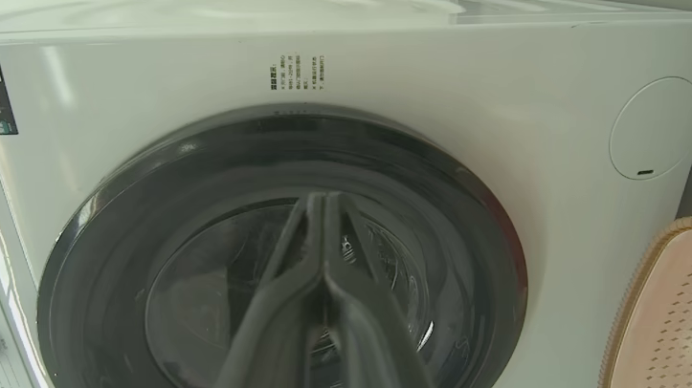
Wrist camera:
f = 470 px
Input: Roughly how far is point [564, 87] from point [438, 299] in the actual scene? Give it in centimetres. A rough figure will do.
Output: 25
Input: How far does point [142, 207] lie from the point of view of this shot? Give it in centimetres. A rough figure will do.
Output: 41
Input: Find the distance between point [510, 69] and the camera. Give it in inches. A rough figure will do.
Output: 17
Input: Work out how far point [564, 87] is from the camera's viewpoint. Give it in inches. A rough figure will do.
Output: 18
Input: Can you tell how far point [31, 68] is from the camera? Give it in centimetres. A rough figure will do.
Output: 38
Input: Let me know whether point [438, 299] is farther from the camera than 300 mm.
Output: yes
